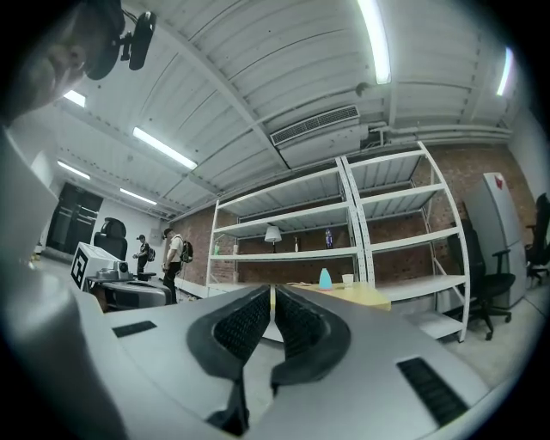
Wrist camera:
By how much does the camera's distance to the spot at (222, 201) exceed its distance to the cup @ (345, 279)? Answer in a sentence. Answer: Along the viewing axis, the spot at (222, 201) lies beyond the cup @ (345, 279) by 265 centimetres.
Estimate how far from the lens the container @ (326, 279) is. Answer in a sentence. Answer: In camera coordinates, the container @ (326, 279) has a depth of 75 centimetres.
Depth of the spot at (261, 205) from the viewer? Answer in a sentence. Answer: Measured from the camera, the spot at (261, 205) is 209 centimetres away.
Let me know the depth of the spot at (182, 179). Answer in a sentence. Answer: Along the camera's viewing axis, the spot at (182, 179) is 286 centimetres out.
Is the spot at (370, 130) further away from the camera than the spot at (379, 166)? Answer: yes
Hey, which is nearer the camera, the spot at (253, 112) or the spot at (326, 254)? Answer in a sentence. Answer: Between the spot at (253, 112) and the spot at (326, 254), the one closer to the camera is the spot at (326, 254).
Distance from the cup @ (345, 279) to the container @ (326, 279)? Answer in a sentence. Answer: The distance of the container @ (326, 279) from the cup @ (345, 279) is about 12 centimetres.
